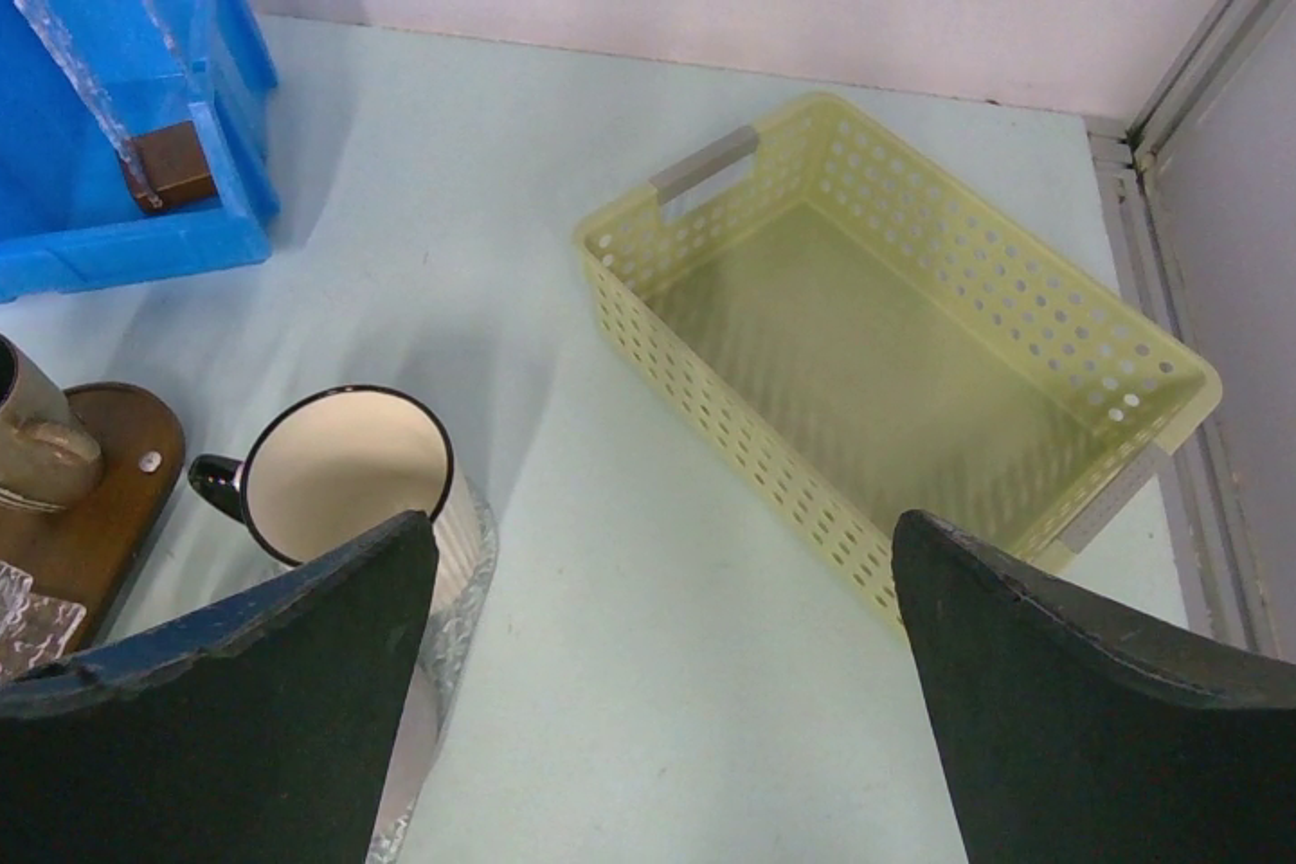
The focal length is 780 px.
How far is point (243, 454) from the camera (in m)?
0.439
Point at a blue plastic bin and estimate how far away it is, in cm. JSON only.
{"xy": [8, 175], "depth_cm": 46.5}
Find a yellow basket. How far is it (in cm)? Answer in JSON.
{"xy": [897, 359], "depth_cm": 48.7}
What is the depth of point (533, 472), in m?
0.440
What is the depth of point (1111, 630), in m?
0.086
